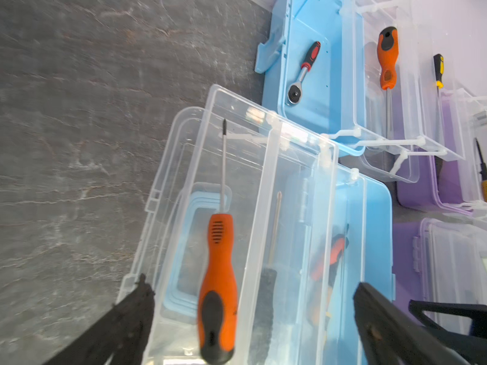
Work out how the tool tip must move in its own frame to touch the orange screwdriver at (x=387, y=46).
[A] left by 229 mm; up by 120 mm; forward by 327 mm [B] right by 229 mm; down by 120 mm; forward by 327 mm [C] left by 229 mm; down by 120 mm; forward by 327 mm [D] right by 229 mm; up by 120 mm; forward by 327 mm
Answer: [D]
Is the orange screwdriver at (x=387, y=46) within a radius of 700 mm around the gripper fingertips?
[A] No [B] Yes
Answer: [B]
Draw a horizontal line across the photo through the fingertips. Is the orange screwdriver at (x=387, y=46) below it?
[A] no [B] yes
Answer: [A]
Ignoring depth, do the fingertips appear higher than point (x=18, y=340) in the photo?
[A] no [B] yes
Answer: [B]
